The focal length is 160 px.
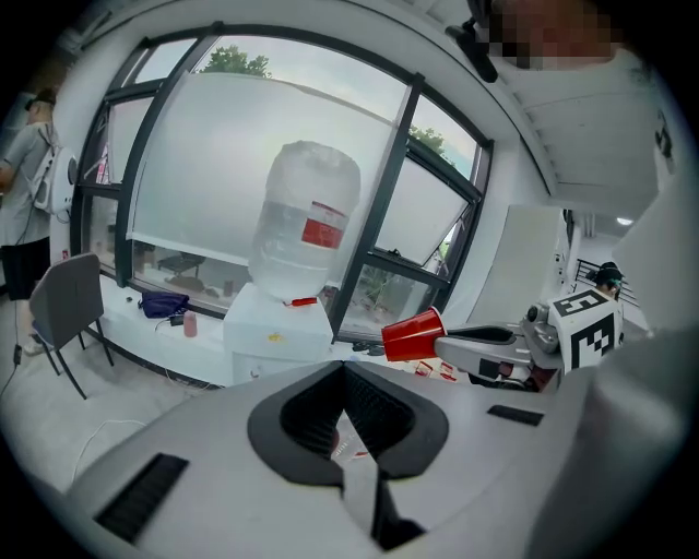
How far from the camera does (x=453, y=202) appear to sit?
120.1 cm

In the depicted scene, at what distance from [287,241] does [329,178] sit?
182 millimetres

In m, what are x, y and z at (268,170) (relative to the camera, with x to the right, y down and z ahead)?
(-0.462, -0.631, 0.794)

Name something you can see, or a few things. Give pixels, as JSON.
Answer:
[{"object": "large clear water bottle", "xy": [304, 219]}]

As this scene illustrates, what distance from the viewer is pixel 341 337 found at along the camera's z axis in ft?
3.949

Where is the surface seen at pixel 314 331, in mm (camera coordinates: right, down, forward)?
(-93, 140, 432)

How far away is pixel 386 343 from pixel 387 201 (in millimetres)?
953

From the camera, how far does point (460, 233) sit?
129.8 cm

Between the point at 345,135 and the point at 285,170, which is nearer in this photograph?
the point at 285,170

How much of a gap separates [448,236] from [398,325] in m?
1.500

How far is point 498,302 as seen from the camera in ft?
3.021

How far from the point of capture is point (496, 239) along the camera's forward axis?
101.8cm

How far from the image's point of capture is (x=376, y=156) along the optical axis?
0.913 meters

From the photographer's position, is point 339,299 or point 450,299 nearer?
point 339,299

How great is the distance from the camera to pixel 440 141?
101.4cm

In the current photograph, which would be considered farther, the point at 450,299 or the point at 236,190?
the point at 450,299

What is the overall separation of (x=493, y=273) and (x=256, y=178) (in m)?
1.717

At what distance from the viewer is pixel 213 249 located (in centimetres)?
84.9
